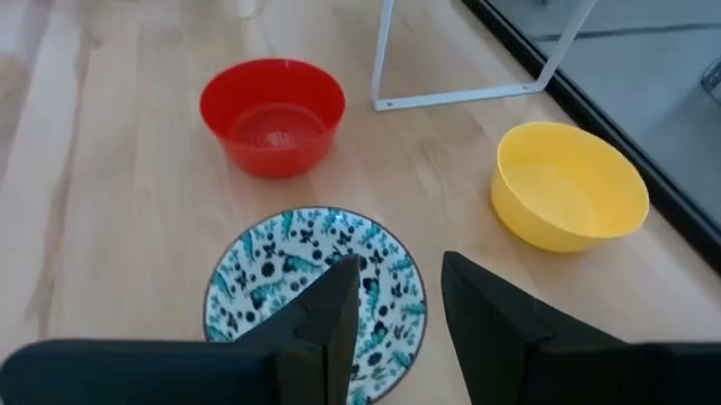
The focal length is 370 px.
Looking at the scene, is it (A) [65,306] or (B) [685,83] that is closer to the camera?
(A) [65,306]

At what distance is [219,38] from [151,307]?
32.8 centimetres

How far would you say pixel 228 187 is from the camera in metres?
0.30

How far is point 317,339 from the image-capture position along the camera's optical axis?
0.06m

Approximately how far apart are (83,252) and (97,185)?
0.06m

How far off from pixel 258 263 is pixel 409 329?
3.94 inches

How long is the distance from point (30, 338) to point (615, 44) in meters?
2.94

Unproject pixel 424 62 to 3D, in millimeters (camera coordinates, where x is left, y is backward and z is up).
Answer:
(-75, -442, 174)

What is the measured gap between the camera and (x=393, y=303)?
0.746 ft

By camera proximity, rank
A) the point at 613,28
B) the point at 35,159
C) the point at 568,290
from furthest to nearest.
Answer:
the point at 613,28 → the point at 35,159 → the point at 568,290

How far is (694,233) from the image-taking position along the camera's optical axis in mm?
311

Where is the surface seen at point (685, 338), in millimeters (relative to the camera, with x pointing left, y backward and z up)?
(-235, -264, -96)

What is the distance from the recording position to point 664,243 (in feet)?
1.03

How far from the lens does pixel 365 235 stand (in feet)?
0.77

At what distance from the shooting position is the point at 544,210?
319 millimetres

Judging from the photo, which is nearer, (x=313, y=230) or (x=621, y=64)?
(x=313, y=230)

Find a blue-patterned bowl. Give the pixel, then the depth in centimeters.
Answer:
(276, 270), 24.1 centimeters

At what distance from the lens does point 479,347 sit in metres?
0.08
